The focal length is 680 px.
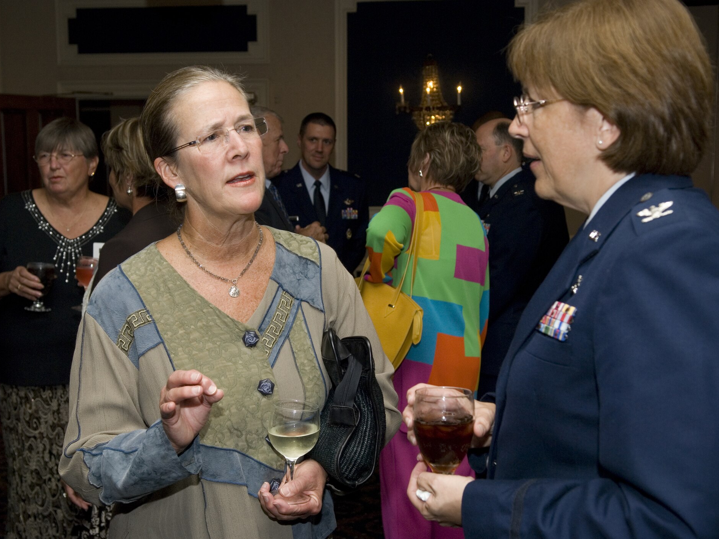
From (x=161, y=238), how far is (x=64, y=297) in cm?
109

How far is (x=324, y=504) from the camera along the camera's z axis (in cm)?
158

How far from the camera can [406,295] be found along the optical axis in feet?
9.40

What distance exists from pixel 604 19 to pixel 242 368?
0.94 m

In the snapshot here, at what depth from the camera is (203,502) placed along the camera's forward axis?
4.66 ft

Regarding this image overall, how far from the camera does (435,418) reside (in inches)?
46.0

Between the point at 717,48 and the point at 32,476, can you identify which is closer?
the point at 32,476

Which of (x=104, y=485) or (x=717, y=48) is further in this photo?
(x=717, y=48)

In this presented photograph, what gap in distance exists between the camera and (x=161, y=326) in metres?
1.43

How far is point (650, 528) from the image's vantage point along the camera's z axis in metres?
0.85

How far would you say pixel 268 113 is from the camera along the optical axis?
13.5 ft

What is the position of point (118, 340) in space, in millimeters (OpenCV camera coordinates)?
(-499, 146, 1412)

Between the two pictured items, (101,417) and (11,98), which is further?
(11,98)

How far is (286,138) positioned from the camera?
289 inches

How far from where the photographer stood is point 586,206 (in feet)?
3.72

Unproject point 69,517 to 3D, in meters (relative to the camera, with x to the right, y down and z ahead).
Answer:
(-1.20, 1.03, 2.82)

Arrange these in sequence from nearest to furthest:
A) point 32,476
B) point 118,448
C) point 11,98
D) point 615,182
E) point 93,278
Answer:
point 615,182
point 118,448
point 93,278
point 32,476
point 11,98

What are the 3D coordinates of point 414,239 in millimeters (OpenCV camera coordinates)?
(230, -124, 2856)

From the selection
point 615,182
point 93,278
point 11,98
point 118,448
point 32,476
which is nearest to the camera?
point 615,182

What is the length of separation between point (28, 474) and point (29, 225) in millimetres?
1044

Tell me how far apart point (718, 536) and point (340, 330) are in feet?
3.01

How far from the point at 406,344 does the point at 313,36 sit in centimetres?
534

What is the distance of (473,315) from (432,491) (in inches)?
74.5
